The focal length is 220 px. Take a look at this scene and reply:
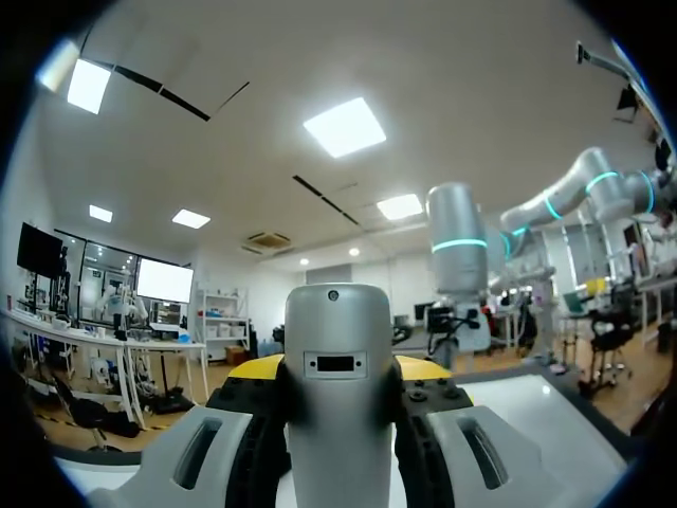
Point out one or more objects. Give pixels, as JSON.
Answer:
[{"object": "probe", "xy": [339, 382]}]

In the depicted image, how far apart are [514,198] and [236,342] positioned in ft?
20.53

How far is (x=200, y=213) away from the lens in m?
3.04

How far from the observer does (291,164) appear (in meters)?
2.35

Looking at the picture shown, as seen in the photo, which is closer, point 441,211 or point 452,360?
point 452,360

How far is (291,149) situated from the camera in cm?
211.2

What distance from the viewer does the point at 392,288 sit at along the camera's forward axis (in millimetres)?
5007

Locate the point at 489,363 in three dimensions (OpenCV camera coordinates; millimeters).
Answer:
(2276, 1590, 2705)

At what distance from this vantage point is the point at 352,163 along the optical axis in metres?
2.42

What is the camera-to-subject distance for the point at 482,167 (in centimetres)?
232.6

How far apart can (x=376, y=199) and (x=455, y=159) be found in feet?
4.35

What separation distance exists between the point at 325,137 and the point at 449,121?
123.8cm

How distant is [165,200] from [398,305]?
4.92 metres

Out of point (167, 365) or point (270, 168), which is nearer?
point (270, 168)

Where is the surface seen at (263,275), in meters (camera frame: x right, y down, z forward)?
(-2.017, 0.349, 5.423)

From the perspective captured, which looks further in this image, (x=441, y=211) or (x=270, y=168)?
(x=270, y=168)

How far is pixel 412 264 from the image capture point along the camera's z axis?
4.95 m

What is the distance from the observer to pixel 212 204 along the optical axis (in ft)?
9.42
